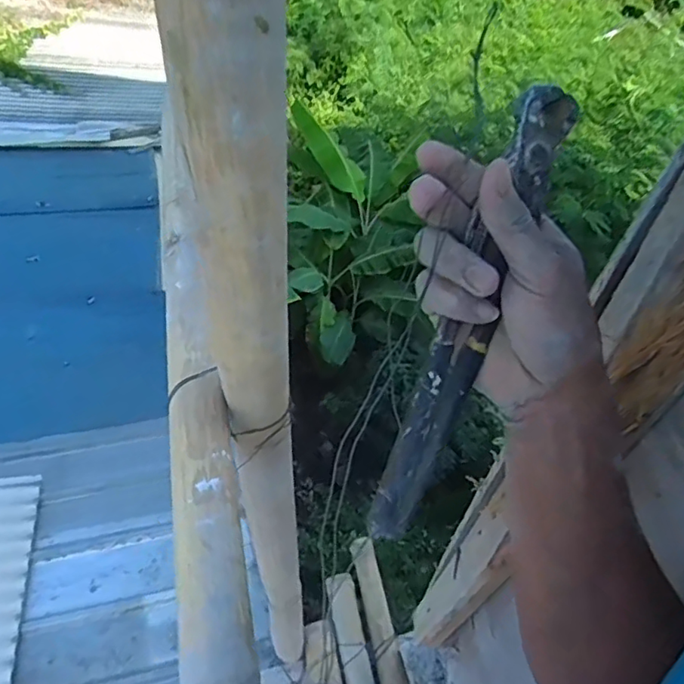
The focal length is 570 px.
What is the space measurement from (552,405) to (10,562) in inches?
98.10

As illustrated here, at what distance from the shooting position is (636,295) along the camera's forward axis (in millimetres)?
338

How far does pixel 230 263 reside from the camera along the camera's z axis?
1.164 ft

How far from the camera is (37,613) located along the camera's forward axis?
209.2 cm

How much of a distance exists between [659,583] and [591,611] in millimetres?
53

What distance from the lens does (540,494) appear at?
29.5 cm

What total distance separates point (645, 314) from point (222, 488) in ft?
1.048

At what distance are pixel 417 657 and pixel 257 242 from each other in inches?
42.88

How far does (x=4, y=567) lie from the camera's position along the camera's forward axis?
2.173 meters

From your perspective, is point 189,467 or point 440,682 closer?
point 189,467

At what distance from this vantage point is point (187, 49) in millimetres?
253

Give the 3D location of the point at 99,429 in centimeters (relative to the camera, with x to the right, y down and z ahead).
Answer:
(-107.5, 38.9, 252.7)

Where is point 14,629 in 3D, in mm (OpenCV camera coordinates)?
(-1168, 1025, 2036)

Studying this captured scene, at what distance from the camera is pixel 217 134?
0.284 meters

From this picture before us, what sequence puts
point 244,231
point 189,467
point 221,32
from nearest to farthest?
1. point 221,32
2. point 244,231
3. point 189,467

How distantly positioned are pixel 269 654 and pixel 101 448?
1478 millimetres

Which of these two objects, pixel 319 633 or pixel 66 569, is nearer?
pixel 319 633

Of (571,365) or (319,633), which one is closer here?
(571,365)

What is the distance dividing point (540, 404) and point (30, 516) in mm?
2519

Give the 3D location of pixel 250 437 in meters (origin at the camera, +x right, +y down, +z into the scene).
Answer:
(-0.085, 0.088, 0.529)

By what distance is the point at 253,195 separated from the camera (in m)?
0.315

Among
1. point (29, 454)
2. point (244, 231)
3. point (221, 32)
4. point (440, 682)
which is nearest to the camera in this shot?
point (221, 32)

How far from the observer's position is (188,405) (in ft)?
1.575
